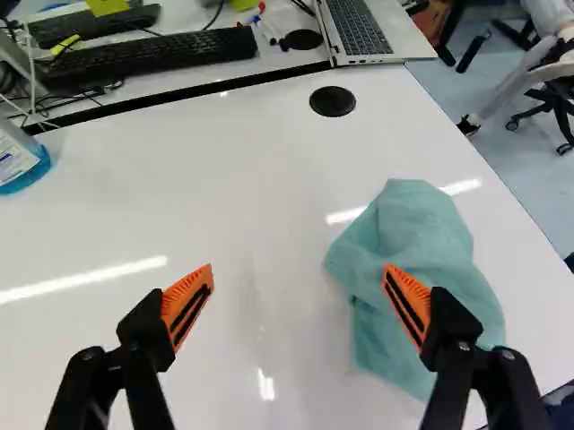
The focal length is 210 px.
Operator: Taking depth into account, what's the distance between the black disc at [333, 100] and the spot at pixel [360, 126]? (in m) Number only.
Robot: 0.08
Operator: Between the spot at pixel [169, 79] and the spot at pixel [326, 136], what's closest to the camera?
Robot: spot at pixel [326, 136]
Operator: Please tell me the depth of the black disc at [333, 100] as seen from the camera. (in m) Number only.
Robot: 0.41
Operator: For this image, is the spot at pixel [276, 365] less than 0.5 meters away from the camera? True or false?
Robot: true
